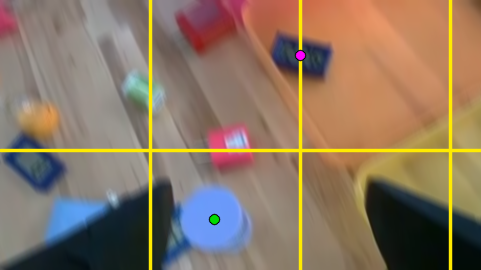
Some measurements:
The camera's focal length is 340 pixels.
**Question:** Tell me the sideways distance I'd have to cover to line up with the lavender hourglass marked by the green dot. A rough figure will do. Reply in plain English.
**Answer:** 3 cm to the left, approximately.

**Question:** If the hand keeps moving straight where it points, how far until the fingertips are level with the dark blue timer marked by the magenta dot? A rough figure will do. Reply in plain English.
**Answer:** 28 cm along the approach axis.

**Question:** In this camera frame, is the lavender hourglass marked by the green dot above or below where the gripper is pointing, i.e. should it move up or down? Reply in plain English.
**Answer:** Looks like down.

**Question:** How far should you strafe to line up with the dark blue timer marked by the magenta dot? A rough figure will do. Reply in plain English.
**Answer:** Looks like 5 cm to the right.

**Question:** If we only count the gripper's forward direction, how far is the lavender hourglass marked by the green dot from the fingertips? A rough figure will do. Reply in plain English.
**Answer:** Approximately 10 cm.

